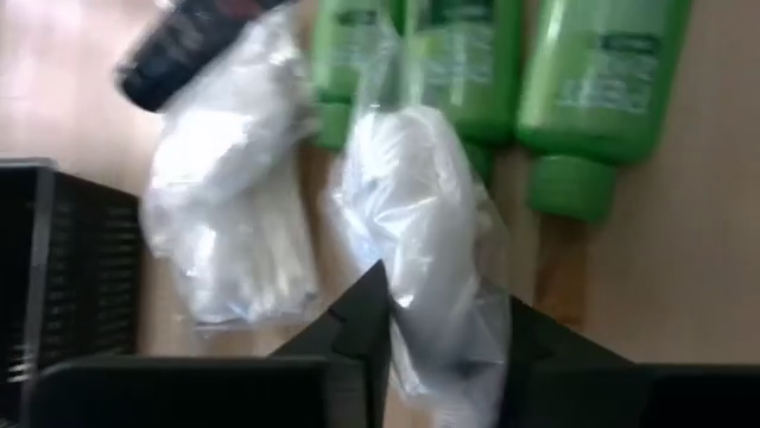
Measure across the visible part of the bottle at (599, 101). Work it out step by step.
Real span ~ 4.1 cm
Endpoints: (524, 84), (663, 117)
Apparent span = sqrt((663 - 524)**2 + (117 - 84)**2) = 143 px
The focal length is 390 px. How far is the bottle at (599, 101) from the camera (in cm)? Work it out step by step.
Depth = focal length * real span / apparent span = 390 * 4.1 / 143 = 11.2 cm
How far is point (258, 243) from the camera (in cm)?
16.4
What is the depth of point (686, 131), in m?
0.118
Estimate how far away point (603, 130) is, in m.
0.108
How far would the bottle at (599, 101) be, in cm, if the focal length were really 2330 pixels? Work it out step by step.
Depth = focal length * real span / apparent span = 2330 * 4.1 / 143 = 66.8 cm
